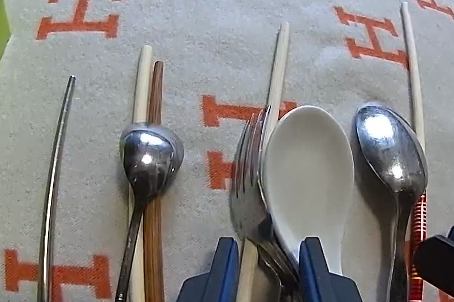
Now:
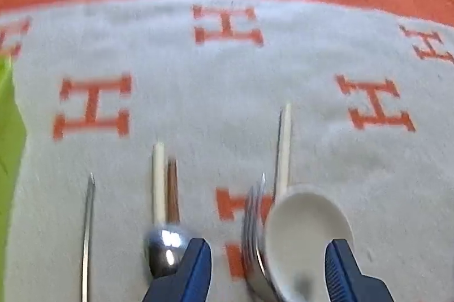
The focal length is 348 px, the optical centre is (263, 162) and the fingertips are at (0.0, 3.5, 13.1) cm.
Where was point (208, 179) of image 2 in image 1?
[196, 85]
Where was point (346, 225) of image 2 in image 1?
[341, 154]
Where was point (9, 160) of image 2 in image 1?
out of view
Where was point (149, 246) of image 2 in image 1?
[125, 147]
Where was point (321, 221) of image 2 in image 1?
[317, 150]
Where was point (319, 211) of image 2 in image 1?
[317, 141]
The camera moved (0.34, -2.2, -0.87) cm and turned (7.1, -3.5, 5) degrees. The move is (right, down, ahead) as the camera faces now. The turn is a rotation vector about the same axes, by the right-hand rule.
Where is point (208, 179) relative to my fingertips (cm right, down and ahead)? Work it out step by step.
Same point in image 1: (196, 85)
Lens distortion: small
Without the rotation = (196, 85) rotated by (-7.1, 3.5, -5) degrees = (214, 135)
Parallax in y = 135 − 179 = -44 px
Pixels from centre = 135 − 162 = -27 px
Depth = (focal length × move down − pixels from centre × move ahead) ÷ parallax = (348 × (-2.2) − (-27) × (-0.87)) ÷ (-44) = (-765.6 − 23.49) ÷ (-44) = -789.09 ÷ (-44) = 17.9 cm
Right of the camera = (x − centre x) × depth ÷ focal length = (208 − 263) × 17.9 ÷ 348 = -2.8 cm
Down from the camera = (y − centre y) × depth ÷ focal length = (179 − 162) × 17.9 ÷ 348 = 0.9 cm
From the fingertips = (right, down, depth) − fingertips = (-2.8, 0.9, 17.9) − (0.0, 3.5, 13.1) = (-2.8, -2.6, 4.8) cm
Would the fingertips close on that exact spot? no
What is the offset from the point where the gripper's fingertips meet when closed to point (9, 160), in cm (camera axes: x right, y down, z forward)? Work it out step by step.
Same point in image 1: out of view, so can't triangulate
Estimated depth ≈ 14.1 cm
Right of the camera ≈ -12.8 cm
Down from the camera ≈ -0.1 cm
From the fingertips = (right, down, depth) − fingertips = (-12.8, -0.1, 14.1) − (0.0, 3.5, 13.1) = (-12.8, -3.6, 1.0) cm
Would the fingertips close on that exact spot? no
